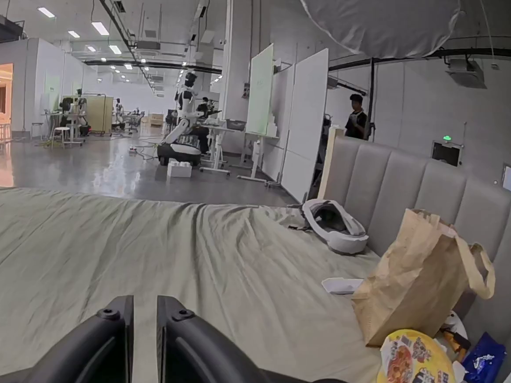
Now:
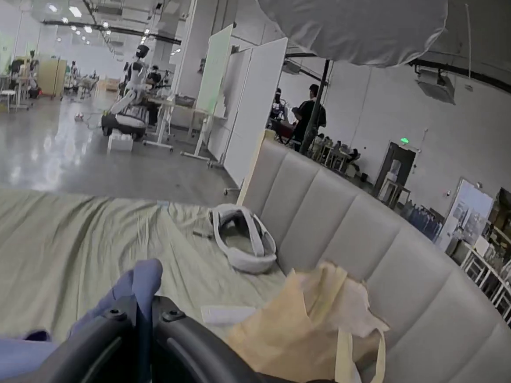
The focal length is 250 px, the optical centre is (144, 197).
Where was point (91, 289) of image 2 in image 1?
[222, 272]
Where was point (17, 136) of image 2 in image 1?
[72, 171]
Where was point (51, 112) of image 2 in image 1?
[102, 148]
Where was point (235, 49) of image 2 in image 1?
[277, 69]
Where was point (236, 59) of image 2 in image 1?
[280, 78]
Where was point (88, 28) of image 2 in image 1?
[128, 65]
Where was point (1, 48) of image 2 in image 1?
[48, 88]
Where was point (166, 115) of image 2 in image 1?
[216, 143]
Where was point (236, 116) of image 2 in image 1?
[288, 134]
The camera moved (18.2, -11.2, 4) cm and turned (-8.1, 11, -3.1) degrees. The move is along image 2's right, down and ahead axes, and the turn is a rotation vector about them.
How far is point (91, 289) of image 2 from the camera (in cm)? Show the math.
Match in image 1: (222, 272)
Lens distortion: too large to triangulate
Estimated depth ≈ 53.4 cm
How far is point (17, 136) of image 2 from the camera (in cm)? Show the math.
Match in image 1: (72, 171)
Lens distortion: too large to triangulate
Estimated depth ≈ 325.0 cm
